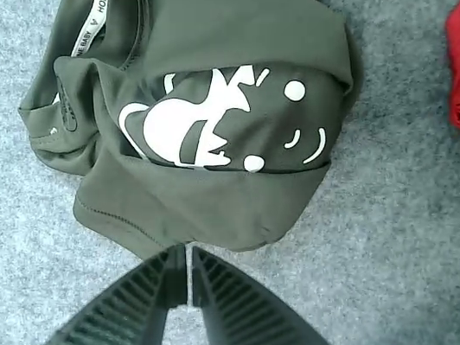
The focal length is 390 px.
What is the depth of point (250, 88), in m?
0.19
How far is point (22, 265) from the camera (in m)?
0.28
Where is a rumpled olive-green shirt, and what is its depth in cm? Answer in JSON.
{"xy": [219, 41], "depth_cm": 19.6}
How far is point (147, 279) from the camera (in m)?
0.11
